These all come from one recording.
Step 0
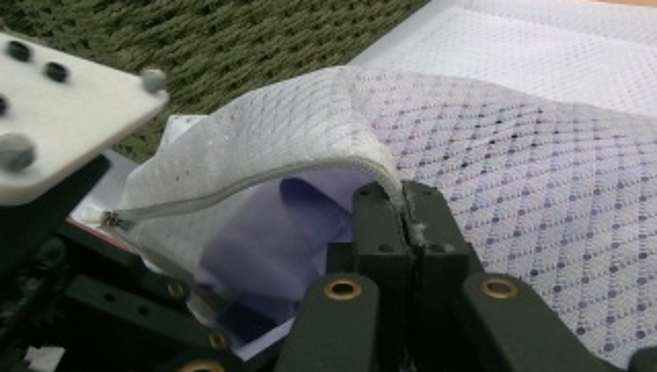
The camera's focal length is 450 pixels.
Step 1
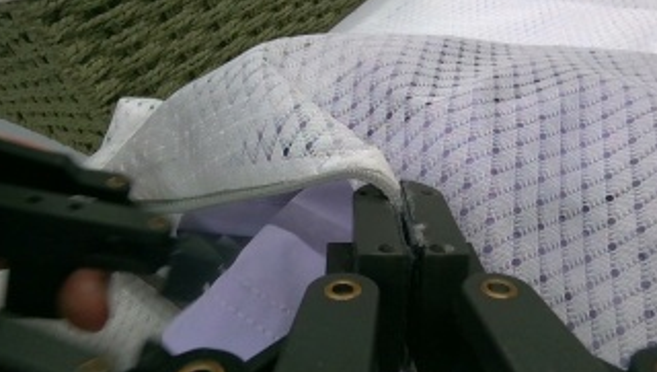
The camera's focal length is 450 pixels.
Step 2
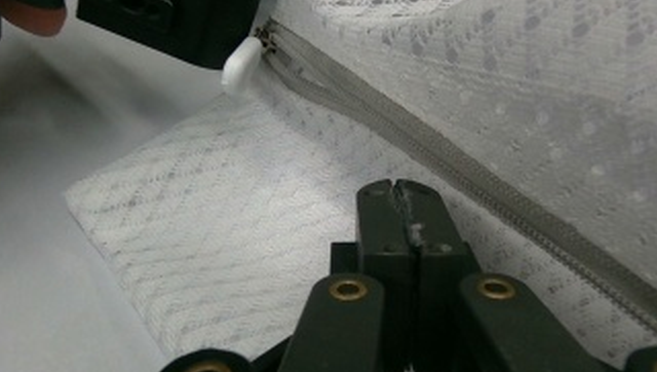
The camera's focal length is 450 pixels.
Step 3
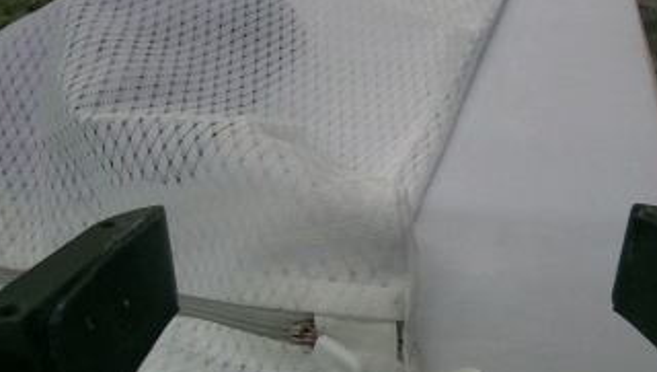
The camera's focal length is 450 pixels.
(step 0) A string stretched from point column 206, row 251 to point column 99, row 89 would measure 3.2 in.
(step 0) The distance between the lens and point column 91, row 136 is 3.4 in.
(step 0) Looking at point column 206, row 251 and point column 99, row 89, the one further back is point column 206, row 251.
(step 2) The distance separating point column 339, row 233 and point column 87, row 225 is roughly 3.1 in.
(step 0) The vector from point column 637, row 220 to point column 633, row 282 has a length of 0.8 in.
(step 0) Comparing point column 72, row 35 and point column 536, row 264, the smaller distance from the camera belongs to point column 536, row 264.
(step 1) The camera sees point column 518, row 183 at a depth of 5.2 in.
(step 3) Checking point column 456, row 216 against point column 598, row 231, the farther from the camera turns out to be point column 456, row 216.
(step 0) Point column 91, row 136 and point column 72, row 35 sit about 7.5 in from each other.
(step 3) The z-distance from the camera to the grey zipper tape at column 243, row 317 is 6.3 in.
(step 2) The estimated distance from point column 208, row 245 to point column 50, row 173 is 2.7 in.
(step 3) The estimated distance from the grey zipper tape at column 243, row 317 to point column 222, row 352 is 0.5 in.
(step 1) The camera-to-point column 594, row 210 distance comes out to 4.9 in.
